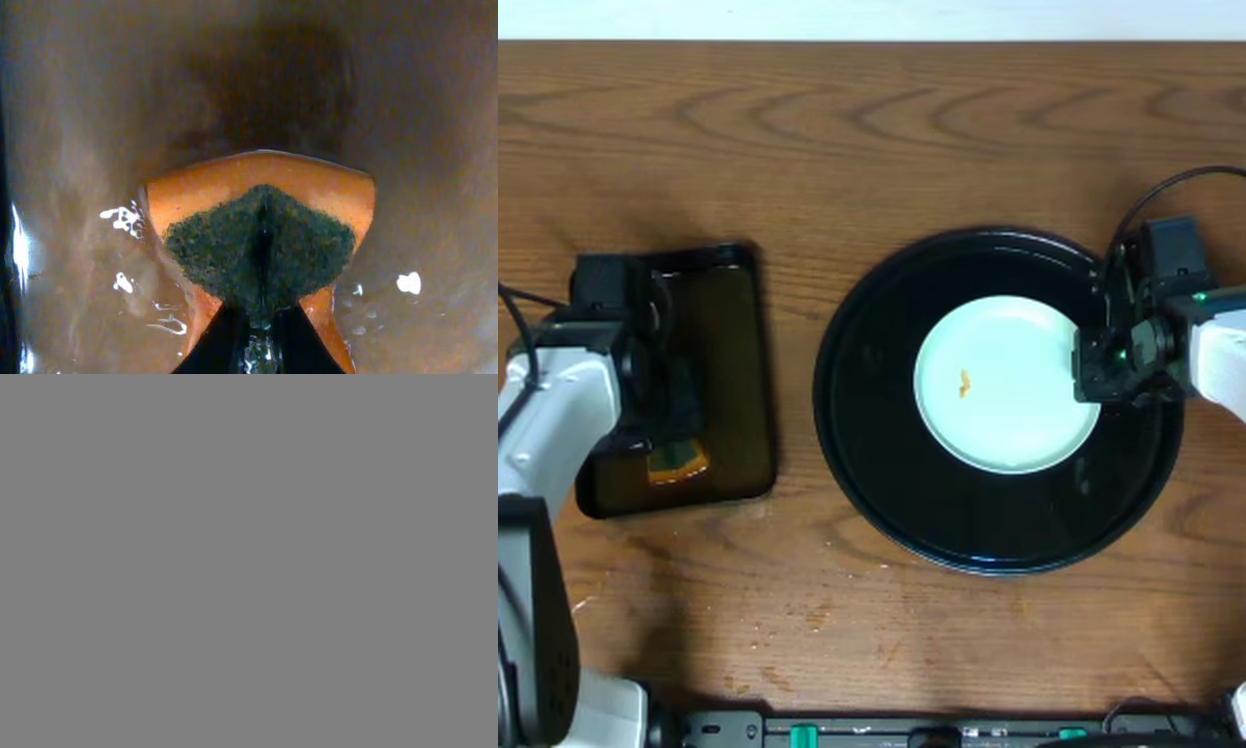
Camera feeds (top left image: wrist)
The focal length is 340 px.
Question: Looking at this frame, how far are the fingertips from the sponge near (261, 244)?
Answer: 2.9 cm

